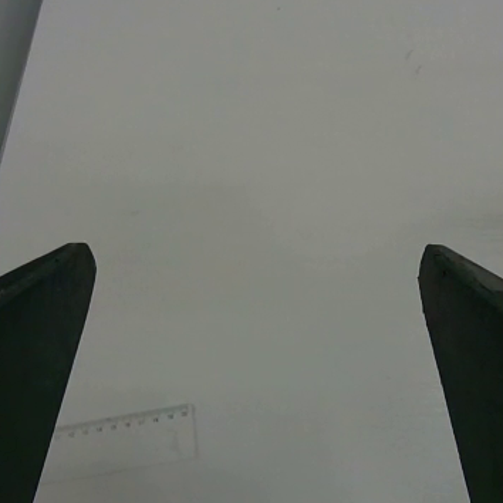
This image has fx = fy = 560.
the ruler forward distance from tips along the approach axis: 2.4 cm
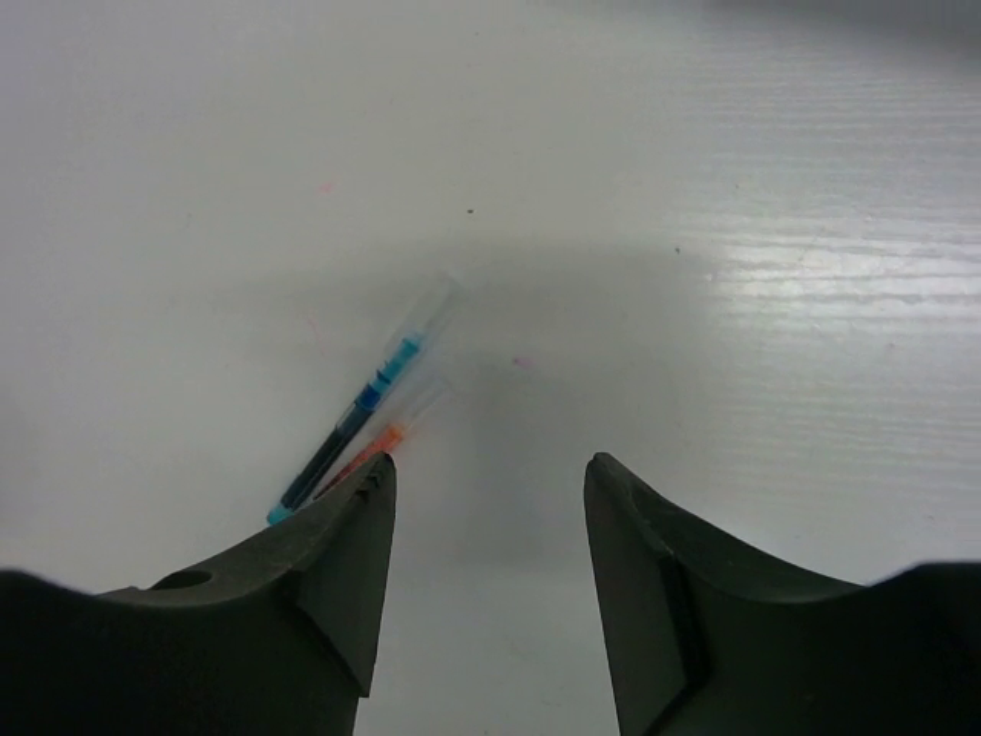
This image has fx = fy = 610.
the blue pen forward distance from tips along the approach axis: 9.7 cm
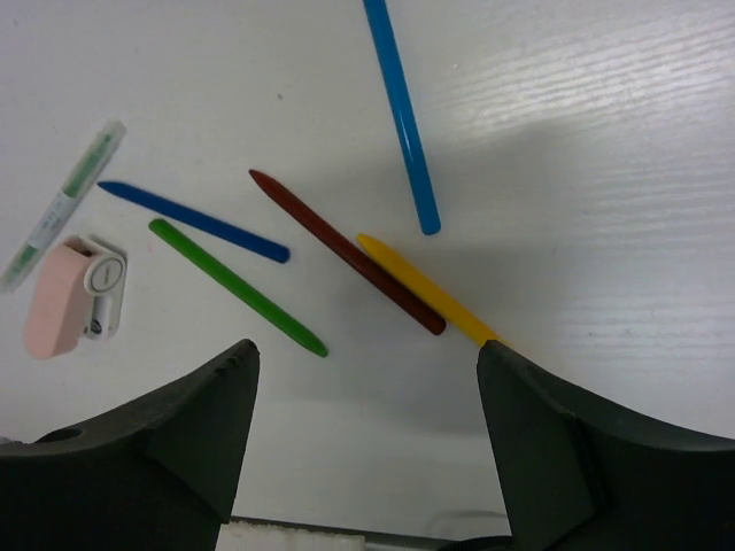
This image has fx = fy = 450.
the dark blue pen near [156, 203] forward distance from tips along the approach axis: 10.4 cm
